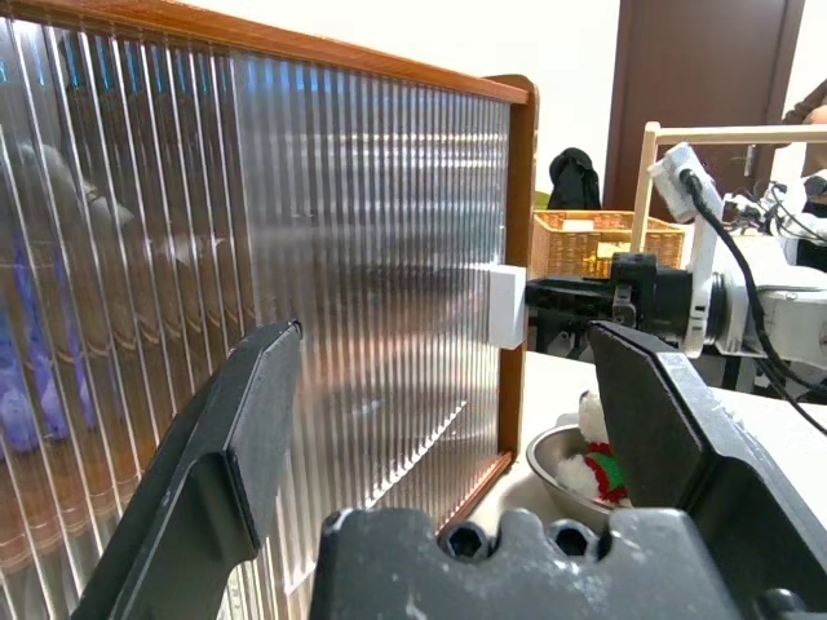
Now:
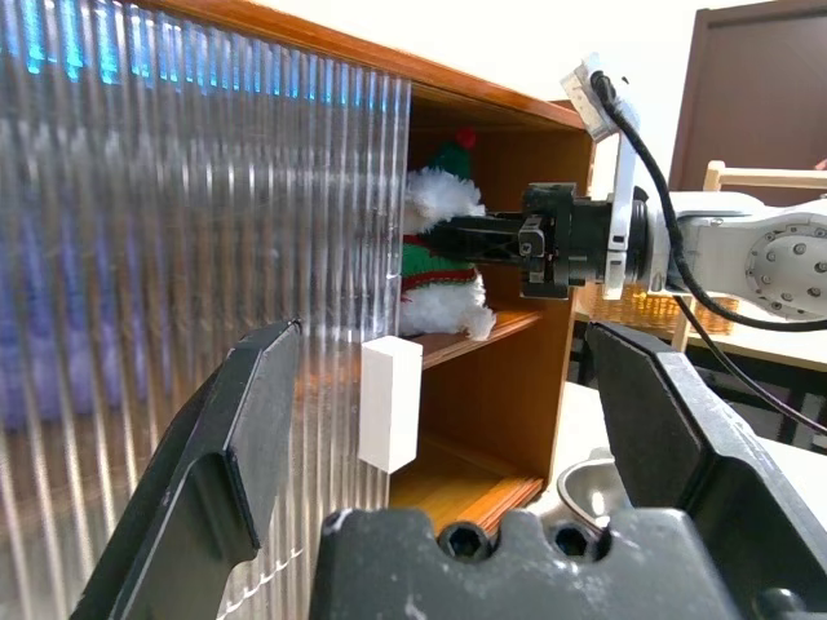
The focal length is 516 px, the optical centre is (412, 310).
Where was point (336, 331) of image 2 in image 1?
hidden
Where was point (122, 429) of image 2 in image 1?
[74, 461]
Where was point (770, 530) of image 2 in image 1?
on the gripper
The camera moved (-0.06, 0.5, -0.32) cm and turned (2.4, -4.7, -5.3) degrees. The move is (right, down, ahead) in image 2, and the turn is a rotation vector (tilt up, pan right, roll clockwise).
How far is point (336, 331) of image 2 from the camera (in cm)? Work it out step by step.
Match in image 1: hidden, so can't triangulate
Depth by eye ~ 22.9 cm
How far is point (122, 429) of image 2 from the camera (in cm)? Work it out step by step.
Match in image 1: (74, 461)
Lens distortion: small
With the camera's turn undone = (74, 461) rotated by (-2.4, 4.7, 5.3) degrees = (115, 448)
Disparity in y = 448 - 429 = 19 px
Pixels from centre = 448 - 310 = 138 px
Depth = (focal length * move down - pixels from centre * move ahead) / disparity = (516 * 0.5 - 138 * (-0.32)) / 19 = (258 - (-44.16)) / 19 = 302.16 / 19 = 15.9 cm
